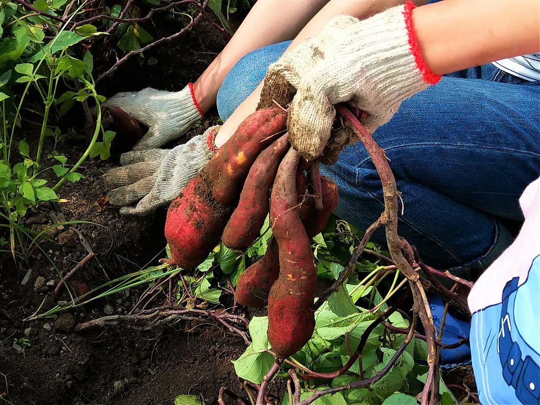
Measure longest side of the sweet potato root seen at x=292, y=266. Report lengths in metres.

0.192 m

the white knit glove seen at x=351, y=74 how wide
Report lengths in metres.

0.104 m

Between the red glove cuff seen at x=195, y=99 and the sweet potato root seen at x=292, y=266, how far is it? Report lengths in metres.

0.514 m

